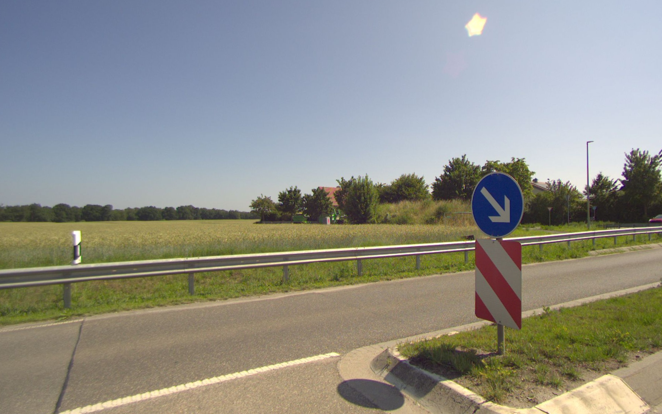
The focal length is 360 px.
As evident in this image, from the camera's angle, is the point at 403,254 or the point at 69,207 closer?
the point at 69,207

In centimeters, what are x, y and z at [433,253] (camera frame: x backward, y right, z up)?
(-1244, 355, -154)

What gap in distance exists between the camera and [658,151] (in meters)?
50.7

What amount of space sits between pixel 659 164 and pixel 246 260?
213ft

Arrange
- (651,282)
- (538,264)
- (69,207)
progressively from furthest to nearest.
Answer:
(538,264), (69,207), (651,282)

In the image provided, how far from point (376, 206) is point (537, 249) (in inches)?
1628

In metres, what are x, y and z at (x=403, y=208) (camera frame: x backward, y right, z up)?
(-49.22, 9.94, -0.22)

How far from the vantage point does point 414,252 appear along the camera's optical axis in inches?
486

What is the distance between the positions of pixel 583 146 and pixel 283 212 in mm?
57400

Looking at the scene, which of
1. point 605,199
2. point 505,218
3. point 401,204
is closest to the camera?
point 505,218

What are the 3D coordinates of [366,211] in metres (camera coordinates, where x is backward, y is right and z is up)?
(-52.06, 5.20, -0.54)

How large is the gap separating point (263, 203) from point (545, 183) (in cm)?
5480

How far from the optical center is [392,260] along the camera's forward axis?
9.99 m

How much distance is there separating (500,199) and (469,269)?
17.4 ft

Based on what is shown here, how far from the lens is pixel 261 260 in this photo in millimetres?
10003

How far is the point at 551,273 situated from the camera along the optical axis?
736cm

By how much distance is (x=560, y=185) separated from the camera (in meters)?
58.4

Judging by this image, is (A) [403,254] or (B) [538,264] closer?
(B) [538,264]

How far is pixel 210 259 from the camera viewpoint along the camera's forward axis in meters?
10.0

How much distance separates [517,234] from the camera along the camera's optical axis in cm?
316

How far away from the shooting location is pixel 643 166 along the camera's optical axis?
51.5 meters

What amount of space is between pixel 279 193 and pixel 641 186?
204 feet

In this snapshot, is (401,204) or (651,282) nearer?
(651,282)
